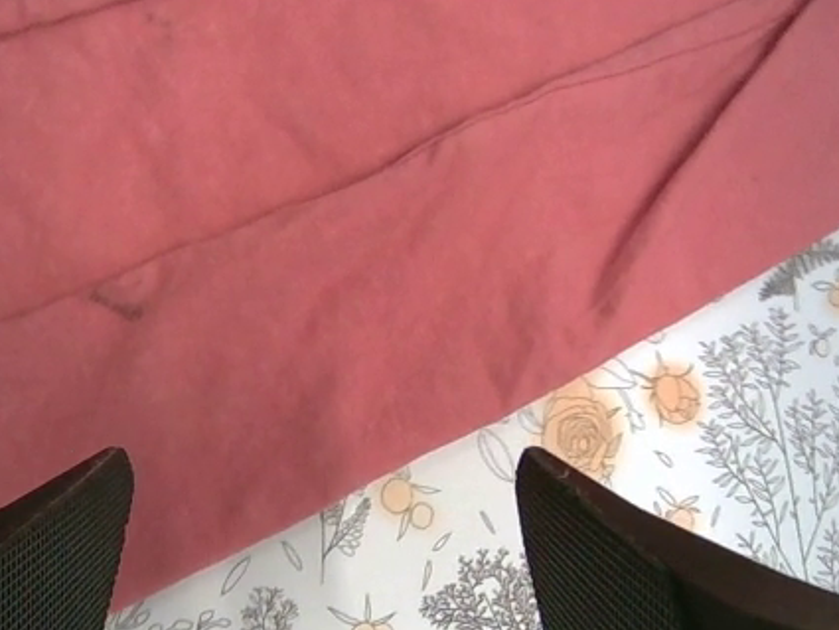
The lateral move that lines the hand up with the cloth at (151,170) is 5 cm to the left.
